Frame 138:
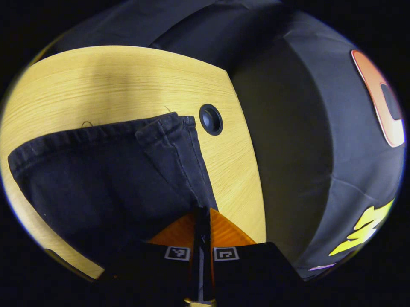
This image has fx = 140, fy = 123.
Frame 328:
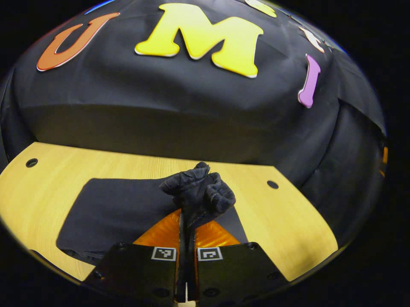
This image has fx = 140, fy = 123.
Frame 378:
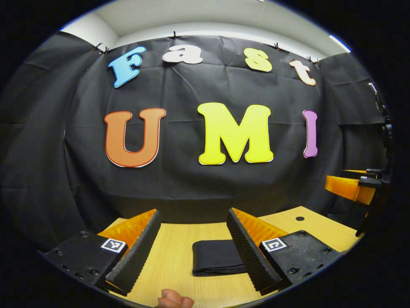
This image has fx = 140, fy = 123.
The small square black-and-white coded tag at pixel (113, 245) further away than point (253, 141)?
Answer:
No
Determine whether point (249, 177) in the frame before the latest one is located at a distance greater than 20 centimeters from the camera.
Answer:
Yes
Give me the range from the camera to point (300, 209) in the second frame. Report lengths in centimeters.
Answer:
That's 33.9 centimeters.
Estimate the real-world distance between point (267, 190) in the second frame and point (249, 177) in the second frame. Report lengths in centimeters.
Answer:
Straight line: 8.5 centimeters.
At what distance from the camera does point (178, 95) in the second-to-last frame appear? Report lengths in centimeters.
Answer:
The depth is 32.0 centimeters.
